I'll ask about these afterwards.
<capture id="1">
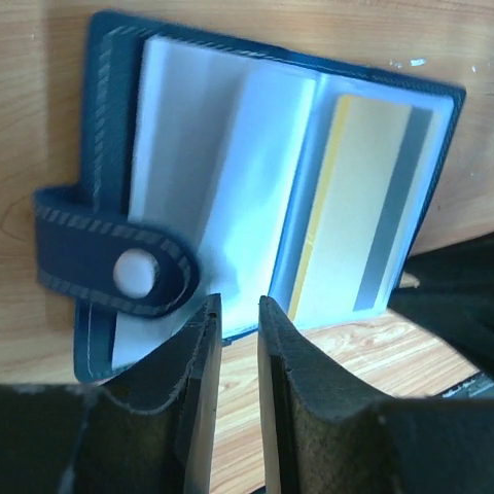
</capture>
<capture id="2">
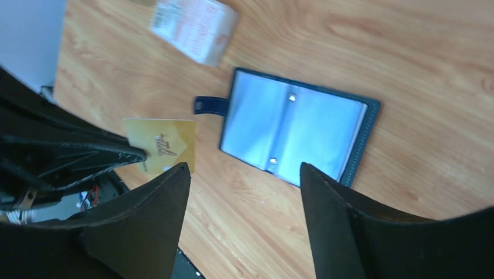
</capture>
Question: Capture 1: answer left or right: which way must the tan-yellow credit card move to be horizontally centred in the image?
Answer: left

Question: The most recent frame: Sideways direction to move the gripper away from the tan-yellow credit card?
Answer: right

